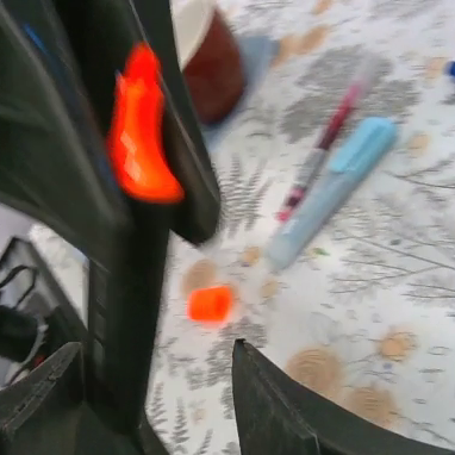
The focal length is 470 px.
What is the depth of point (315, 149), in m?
0.35
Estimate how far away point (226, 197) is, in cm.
41.8
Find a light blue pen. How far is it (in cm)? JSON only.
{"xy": [373, 137], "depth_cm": 30.0}
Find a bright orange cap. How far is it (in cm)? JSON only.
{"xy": [209, 304], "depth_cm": 36.1}
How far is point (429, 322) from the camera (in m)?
0.24
